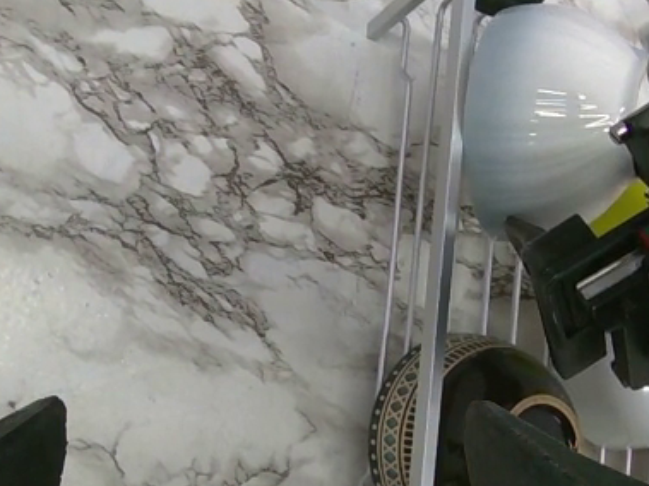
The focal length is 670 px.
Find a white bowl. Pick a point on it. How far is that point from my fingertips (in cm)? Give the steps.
Where the fingertips would meet: pixel (264, 416), depth ≈ 14.9 cm
White bowl: pixel (553, 76), depth ≈ 29.2 cm
Ahead = object depth - fingertip depth = 29.2 - 14.9 = 14.3 cm
Right of the fingertips ≈ 12.0 cm
Down from the fingertips ≈ -13.1 cm
Distance = √(ahead² + right² + down²) = √(14.3² + 12.0² + (-13.1)²) = 22.8 cm
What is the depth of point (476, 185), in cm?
30.9
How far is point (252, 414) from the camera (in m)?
0.364
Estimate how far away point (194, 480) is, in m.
0.350
